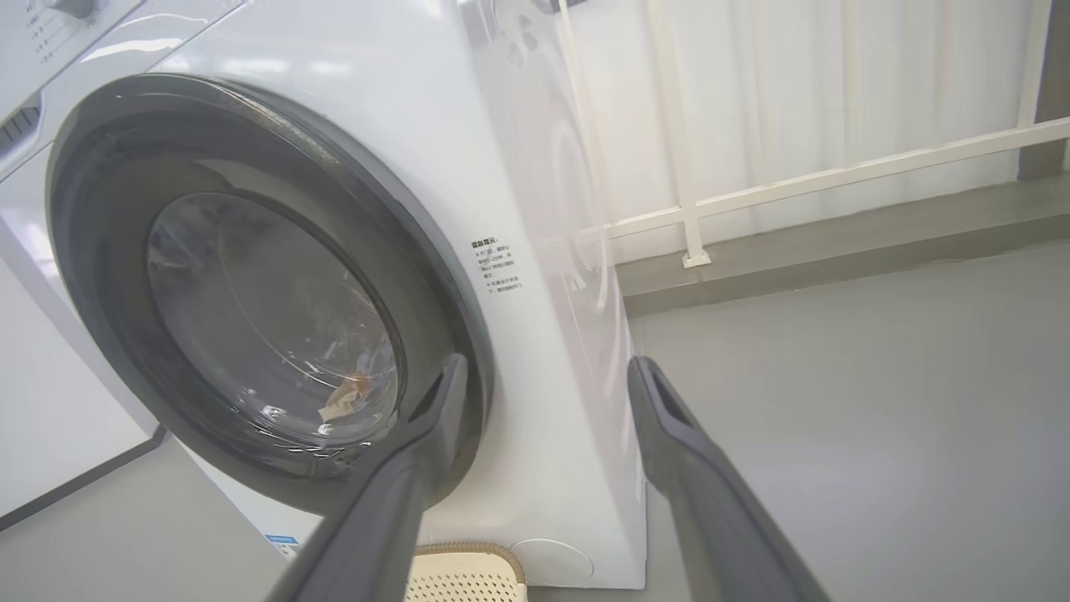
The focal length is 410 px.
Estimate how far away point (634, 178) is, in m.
1.23
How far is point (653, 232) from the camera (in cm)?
130.7
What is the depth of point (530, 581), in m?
0.56
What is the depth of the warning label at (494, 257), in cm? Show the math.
True span ≈ 4.6 cm
Edges: (488, 237), (505, 291)
Span in the image = √((505 - 488)² + (291 - 237)²) = 57 px
Depth = focal length × true span / span in the image = 410 × 4.6 / 57 = 33.1 cm
